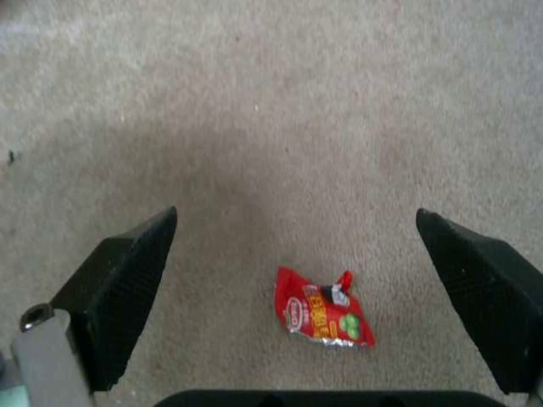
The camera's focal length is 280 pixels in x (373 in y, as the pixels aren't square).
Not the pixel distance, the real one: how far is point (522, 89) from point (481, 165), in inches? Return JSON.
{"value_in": 3.0}
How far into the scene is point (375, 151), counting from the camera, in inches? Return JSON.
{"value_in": 10.7}
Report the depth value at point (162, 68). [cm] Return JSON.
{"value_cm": 34.3}
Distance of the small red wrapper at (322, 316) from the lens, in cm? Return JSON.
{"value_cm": 21.3}
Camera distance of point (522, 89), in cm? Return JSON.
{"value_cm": 26.4}
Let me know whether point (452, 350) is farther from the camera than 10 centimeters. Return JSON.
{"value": true}
